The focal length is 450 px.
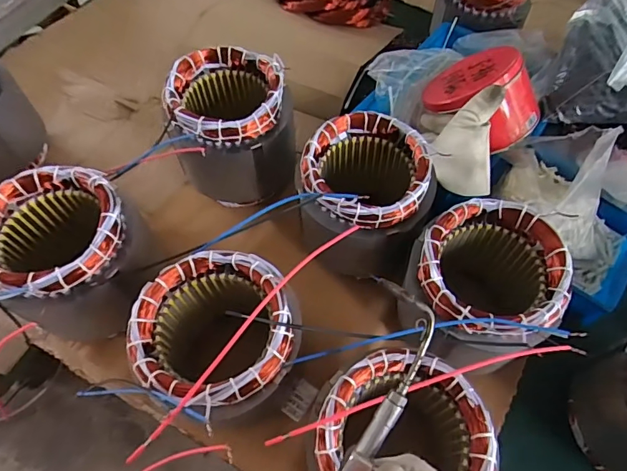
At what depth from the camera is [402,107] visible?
64.2cm

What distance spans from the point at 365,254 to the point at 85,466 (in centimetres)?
108.6

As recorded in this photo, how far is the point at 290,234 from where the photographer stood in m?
0.615

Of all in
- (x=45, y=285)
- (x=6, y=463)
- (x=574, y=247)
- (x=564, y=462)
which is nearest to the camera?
(x=45, y=285)

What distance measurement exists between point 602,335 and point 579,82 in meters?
0.364

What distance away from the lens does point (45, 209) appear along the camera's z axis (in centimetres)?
51.8

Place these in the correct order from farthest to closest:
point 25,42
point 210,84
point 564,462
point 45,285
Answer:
point 25,42
point 210,84
point 564,462
point 45,285

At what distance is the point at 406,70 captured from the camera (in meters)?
0.646

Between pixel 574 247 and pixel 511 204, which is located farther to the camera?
pixel 574 247

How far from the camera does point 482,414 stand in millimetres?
350

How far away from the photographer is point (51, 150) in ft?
2.303

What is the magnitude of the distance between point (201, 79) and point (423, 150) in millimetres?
302

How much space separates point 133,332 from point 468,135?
412 millimetres

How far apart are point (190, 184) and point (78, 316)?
222 millimetres

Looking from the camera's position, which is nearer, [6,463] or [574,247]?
[574,247]

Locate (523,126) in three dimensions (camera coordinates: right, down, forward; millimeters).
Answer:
(271, -141, 566)

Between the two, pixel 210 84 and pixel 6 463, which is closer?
pixel 210 84

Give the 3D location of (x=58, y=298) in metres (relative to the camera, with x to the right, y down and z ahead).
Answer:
(-0.246, 0.061, 0.453)

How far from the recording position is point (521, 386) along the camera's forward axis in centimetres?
51.3

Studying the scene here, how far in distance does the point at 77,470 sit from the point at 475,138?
1.281 meters

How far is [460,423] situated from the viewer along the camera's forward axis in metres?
0.377

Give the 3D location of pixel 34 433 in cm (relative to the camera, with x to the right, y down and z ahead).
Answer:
(-74.5, 53.0, 125.6)

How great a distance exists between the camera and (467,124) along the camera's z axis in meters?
0.520
